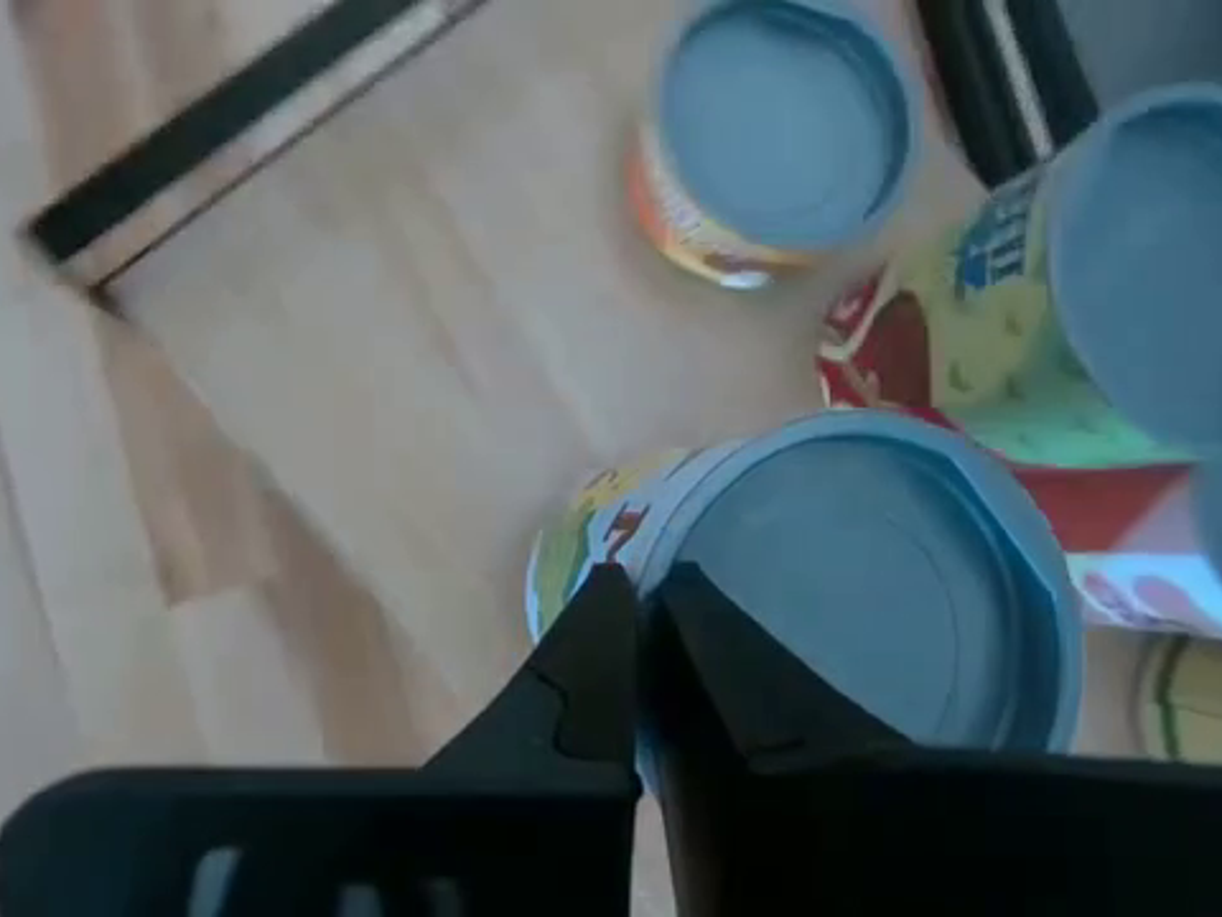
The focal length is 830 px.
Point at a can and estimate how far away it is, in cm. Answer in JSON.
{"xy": [772, 151], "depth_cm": 18.6}
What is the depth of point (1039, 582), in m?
0.112
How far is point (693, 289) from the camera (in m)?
0.215
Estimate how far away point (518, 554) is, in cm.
20.4
